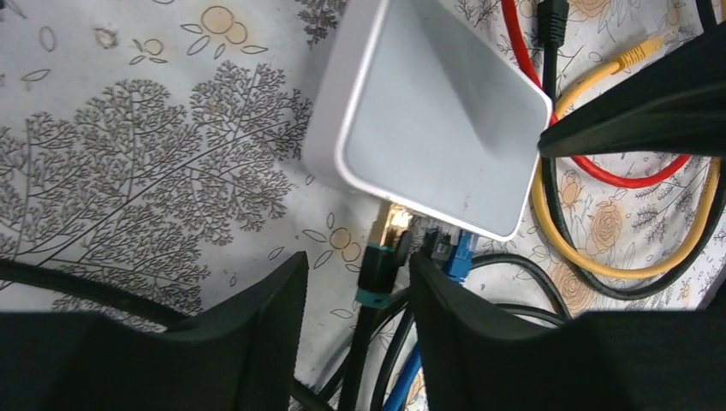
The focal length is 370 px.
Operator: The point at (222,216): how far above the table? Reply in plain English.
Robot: It's 0 mm up.
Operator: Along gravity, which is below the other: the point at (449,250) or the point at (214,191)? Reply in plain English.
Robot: It's the point at (214,191).
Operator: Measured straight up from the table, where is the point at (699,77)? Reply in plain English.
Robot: Its height is 99 mm.
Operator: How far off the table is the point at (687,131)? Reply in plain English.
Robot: Its height is 84 mm.
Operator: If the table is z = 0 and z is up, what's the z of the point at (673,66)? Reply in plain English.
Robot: Its height is 94 mm.
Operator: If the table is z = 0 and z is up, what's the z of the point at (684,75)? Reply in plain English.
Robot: It's 96 mm up.
